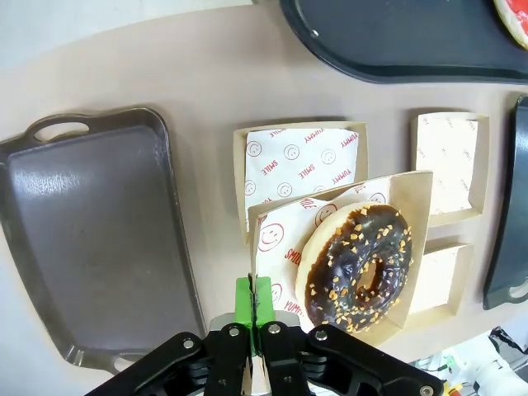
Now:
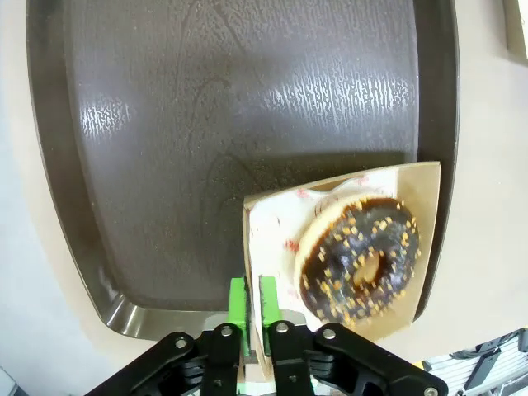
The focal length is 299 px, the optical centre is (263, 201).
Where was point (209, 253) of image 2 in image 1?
[104, 329]
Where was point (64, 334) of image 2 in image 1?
[44, 364]
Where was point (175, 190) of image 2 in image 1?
[84, 303]
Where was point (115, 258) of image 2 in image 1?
[65, 328]
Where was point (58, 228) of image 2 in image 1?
[35, 311]
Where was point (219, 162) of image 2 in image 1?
[99, 293]
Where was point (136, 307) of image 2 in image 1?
[78, 351]
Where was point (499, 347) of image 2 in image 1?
hidden
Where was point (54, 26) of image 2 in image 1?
[14, 223]
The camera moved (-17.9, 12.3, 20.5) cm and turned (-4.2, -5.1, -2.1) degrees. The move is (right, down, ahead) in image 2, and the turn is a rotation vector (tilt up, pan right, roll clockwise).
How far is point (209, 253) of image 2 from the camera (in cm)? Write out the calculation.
Match in image 1: (104, 329)
Lens distortion: too large to triangulate
Depth by eye ≈ 22.5 cm
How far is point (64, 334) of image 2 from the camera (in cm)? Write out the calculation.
Match in image 1: (44, 364)
Lens distortion: too large to triangulate
Depth by eye ≈ 28.9 cm
